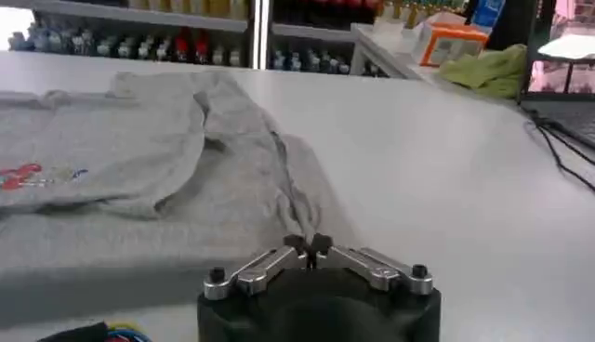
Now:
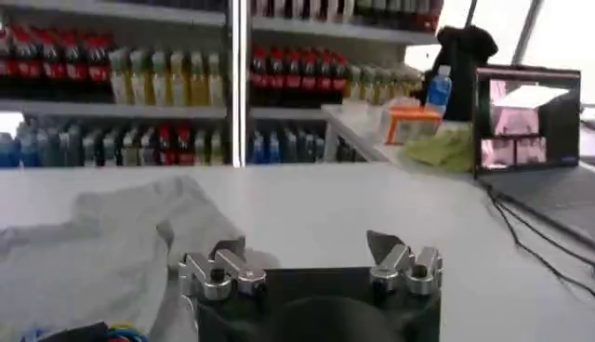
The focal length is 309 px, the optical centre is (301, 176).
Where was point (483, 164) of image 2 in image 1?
[530, 90]
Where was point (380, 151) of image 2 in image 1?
[414, 70]
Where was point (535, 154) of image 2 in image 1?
[590, 84]
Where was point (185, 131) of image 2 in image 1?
[203, 45]
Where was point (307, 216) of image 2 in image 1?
[336, 120]
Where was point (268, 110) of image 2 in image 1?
[291, 27]
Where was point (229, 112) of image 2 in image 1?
[250, 26]
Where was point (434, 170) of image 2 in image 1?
[472, 93]
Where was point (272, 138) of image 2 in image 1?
[294, 59]
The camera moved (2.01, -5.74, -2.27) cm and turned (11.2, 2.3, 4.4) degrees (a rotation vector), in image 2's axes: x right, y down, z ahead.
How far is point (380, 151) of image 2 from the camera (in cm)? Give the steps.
In image 1: (414, 70)
Lens distortion: small
With the camera's turn undone = (414, 70) rotated by (-11.2, -2.3, -4.4) degrees = (389, 128)
Disparity in y = 128 - 151 = -23 px
Pixels from centre = 128 - 176 = -48 px
Depth = (focal length × move down - pixels from centre × move ahead) / disparity = (309 × (-5.74) - (-48) × (-2.27)) / (-23) = (-1773.66 - 108.96) / (-23) = -1882.62 / (-23) = 81.9 cm
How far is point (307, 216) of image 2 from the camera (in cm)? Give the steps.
In image 1: (336, 120)
Lens distortion: small
With the camera's turn undone = (336, 120) rotated by (-11.2, -2.3, -4.4) degrees = (321, 179)
Disparity in y = 179 - 216 = -37 px
Pixels from centre = 179 - 176 = 3 px
Depth = (focal length × move down - pixels from centre × move ahead) / disparity = (309 × (-5.74) - 3 × (-2.27)) / (-37) = (-1773.66 - (-6.81)) / (-37) = -1766.85 / (-37) = 47.8 cm
